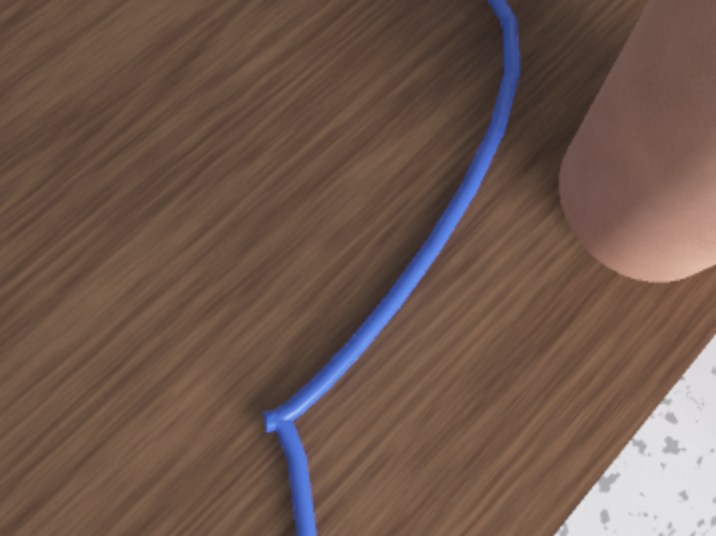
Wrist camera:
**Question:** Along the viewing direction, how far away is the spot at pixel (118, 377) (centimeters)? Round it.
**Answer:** I'd estimate 20cm.

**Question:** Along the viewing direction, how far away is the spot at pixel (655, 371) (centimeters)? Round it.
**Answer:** I'd estimate 22cm.

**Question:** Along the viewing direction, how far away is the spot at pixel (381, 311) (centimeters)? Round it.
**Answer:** I'd estimate 21cm.

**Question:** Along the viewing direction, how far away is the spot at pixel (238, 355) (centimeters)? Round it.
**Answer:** I'd estimate 21cm.

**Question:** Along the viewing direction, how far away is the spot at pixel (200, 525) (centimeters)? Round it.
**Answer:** I'd estimate 20cm.

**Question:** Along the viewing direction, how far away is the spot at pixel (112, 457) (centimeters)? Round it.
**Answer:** I'd estimate 20cm.

